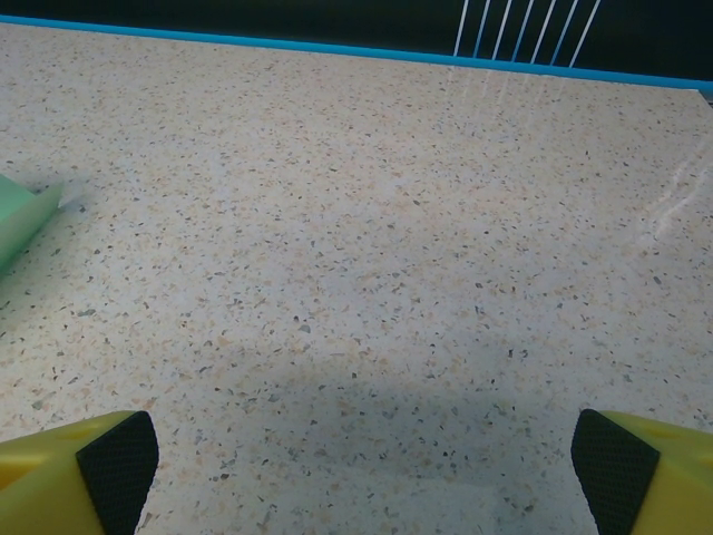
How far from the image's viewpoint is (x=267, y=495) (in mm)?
156

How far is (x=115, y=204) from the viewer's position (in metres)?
0.247

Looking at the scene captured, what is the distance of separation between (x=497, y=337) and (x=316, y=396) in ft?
0.289

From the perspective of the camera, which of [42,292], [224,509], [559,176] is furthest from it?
[559,176]

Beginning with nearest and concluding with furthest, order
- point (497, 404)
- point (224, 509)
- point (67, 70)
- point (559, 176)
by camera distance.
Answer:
point (224, 509) < point (497, 404) < point (559, 176) < point (67, 70)

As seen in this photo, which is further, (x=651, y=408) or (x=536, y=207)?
(x=536, y=207)

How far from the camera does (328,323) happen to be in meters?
0.204

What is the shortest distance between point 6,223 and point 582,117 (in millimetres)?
376

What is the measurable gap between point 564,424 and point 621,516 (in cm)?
11.0

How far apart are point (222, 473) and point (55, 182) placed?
205mm

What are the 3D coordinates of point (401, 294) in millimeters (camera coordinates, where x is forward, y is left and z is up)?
(217, -22, -11)

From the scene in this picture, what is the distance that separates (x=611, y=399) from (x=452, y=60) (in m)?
0.316

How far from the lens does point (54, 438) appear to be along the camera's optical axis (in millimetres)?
76

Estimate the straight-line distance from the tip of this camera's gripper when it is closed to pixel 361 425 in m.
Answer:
0.086

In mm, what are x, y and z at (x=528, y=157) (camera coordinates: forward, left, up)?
(296, -116, 78)

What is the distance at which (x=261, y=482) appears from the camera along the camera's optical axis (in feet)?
0.522

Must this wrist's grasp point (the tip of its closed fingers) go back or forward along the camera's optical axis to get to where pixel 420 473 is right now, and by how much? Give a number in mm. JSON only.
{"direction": "forward", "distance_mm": 71}

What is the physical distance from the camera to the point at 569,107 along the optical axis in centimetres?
34.3

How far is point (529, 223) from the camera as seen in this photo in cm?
25.5

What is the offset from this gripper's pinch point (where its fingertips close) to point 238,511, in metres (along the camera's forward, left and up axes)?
(0.060, 0.043, -0.050)

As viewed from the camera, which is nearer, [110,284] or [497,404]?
[497,404]

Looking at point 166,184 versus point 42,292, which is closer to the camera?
point 42,292

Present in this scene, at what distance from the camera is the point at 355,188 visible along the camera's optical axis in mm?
267

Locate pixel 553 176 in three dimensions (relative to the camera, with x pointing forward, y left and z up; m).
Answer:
(0.285, -0.128, 0.063)

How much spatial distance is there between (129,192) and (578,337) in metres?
0.256

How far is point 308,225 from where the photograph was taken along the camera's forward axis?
0.801ft

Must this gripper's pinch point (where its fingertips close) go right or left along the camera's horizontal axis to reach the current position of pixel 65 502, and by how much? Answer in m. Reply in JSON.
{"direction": "left", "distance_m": 0.047}
